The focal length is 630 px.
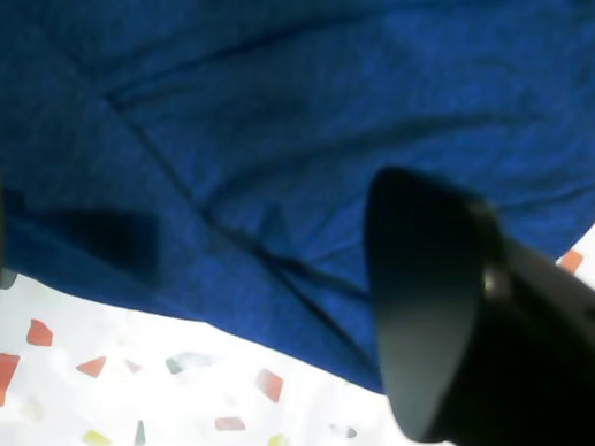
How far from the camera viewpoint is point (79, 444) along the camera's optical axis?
193 millimetres

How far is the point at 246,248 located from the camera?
187 mm

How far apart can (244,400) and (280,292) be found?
1.62 inches

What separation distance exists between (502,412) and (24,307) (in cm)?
14.6

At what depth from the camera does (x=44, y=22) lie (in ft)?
0.520

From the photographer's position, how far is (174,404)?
0.652 feet

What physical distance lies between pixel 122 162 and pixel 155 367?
0.223ft

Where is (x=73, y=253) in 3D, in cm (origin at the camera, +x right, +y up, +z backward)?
(-6.4, -0.8, -17.2)

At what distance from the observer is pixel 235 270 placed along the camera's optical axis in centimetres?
18.7

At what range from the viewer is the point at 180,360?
0.197 metres

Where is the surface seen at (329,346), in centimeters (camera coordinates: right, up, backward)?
(0.9, -3.9, -20.0)

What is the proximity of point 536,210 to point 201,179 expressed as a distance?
0.104 metres

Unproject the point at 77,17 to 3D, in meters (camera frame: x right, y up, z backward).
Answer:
(-0.057, 0.054, -0.161)

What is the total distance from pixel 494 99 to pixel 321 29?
5.5cm

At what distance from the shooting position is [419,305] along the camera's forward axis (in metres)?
0.091

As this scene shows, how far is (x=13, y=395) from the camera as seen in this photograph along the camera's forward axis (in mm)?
184

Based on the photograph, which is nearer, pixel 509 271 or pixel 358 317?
pixel 509 271

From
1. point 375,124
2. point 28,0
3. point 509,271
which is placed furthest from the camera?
point 375,124

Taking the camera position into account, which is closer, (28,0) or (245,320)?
(28,0)

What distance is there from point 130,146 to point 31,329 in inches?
2.58

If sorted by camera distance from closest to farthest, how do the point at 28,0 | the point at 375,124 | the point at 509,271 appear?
1. the point at 509,271
2. the point at 28,0
3. the point at 375,124

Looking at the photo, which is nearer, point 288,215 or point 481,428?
point 481,428

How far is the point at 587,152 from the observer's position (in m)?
0.210
